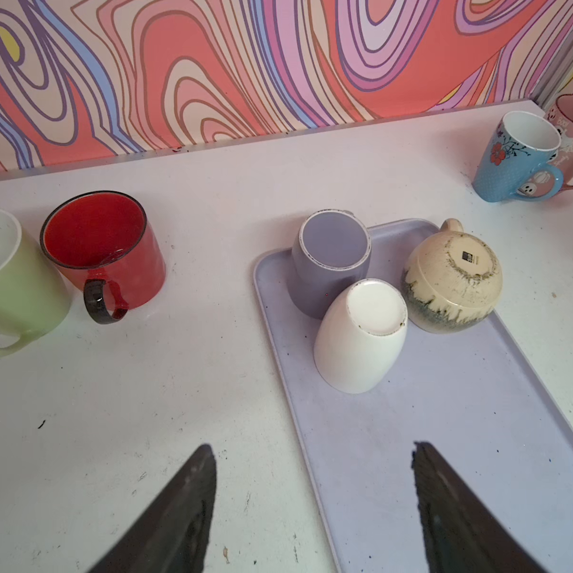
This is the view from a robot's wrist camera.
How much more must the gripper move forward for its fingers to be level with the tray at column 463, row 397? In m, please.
The tray at column 463, row 397: 0.192 m.

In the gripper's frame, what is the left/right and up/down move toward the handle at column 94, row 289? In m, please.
The gripper should go 0.187 m to the left and 0.041 m down.

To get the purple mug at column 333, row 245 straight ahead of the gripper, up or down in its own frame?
It's down.

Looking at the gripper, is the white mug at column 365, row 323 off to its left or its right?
Right, judging by the image.

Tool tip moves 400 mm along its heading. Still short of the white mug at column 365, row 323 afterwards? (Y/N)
N

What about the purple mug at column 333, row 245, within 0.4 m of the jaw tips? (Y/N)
Y

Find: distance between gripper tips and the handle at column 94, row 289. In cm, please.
That's about 26.5 cm.

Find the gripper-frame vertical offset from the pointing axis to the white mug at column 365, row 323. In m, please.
Move the gripper 0.058 m down.

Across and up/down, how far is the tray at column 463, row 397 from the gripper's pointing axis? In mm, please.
In the tool frame, pointing the fingers straight at the tray at column 463, row 397 calls for a shift of 162 mm to the right and 170 mm down.

